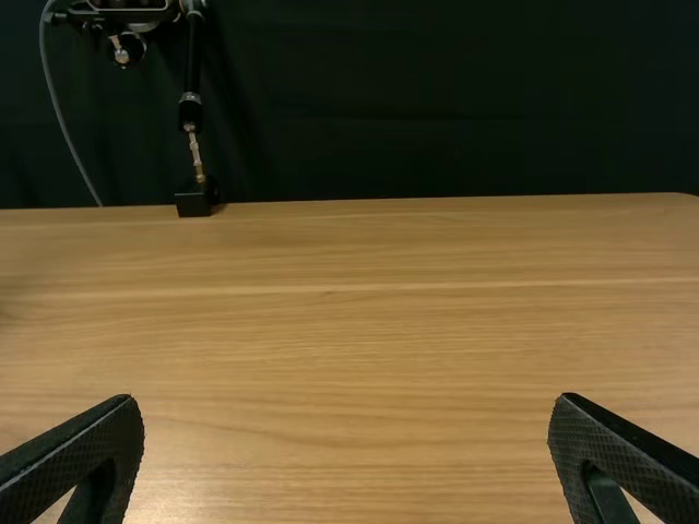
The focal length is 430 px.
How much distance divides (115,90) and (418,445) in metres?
0.679

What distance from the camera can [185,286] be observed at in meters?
0.435

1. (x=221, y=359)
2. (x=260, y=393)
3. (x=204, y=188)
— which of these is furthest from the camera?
(x=204, y=188)

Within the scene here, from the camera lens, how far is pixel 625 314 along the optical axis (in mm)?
369

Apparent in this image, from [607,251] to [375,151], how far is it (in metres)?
0.371

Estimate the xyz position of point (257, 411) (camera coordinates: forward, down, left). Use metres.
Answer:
(0.293, 0.102, 0.059)

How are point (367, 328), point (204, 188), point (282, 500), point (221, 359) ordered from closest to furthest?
point (282, 500) → point (221, 359) → point (367, 328) → point (204, 188)

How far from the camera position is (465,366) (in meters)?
0.322

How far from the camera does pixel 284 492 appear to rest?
0.790 feet

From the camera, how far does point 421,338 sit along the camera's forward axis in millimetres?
351

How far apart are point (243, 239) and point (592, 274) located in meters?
0.390

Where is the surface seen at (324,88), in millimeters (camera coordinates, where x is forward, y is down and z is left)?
(651, -270, 27)

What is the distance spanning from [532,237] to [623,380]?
9.00 inches

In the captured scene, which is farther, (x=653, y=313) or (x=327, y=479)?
(x=653, y=313)

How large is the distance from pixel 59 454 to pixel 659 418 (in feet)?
1.094

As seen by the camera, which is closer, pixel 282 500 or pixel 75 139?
pixel 282 500

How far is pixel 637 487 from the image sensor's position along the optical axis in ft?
0.217

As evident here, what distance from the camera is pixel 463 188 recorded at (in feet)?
2.323

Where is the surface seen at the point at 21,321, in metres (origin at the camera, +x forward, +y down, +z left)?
(0.393, 0.054, 0.301)

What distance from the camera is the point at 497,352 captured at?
334 mm

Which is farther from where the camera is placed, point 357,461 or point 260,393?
point 260,393

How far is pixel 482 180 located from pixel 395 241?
11.10 inches

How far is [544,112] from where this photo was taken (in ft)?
2.120
